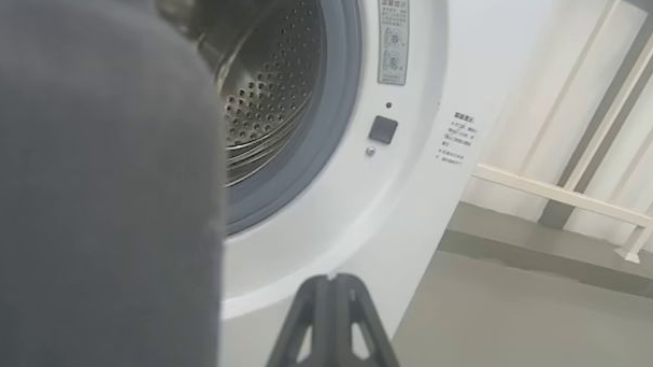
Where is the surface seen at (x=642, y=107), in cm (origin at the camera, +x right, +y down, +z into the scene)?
(95.7, -22.9, 156.9)

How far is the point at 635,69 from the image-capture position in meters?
1.509

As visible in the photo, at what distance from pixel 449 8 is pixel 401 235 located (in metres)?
0.208

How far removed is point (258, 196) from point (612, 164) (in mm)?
1526

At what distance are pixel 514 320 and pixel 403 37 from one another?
1.016 metres

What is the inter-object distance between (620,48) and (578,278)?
0.702 m

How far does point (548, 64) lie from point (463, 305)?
2.477 feet

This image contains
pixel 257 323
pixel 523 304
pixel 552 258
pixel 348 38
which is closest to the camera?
pixel 348 38

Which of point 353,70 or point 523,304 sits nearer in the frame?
point 353,70

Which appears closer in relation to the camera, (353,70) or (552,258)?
(353,70)

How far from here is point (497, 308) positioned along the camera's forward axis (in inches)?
50.67

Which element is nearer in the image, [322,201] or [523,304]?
[322,201]

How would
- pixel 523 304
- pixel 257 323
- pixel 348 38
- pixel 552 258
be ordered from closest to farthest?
1. pixel 348 38
2. pixel 257 323
3. pixel 523 304
4. pixel 552 258

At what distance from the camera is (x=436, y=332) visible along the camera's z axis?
1.097 m

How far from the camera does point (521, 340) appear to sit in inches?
46.51

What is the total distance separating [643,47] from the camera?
1.492m

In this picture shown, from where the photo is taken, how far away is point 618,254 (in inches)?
68.78

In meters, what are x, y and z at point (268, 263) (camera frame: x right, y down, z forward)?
(-0.056, 0.080, 0.516)

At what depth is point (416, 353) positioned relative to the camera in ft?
3.271

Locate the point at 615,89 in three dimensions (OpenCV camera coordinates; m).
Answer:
(0.864, -0.277, 1.558)

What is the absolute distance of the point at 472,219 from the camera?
1.642 m

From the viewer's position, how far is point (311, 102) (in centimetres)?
47.4
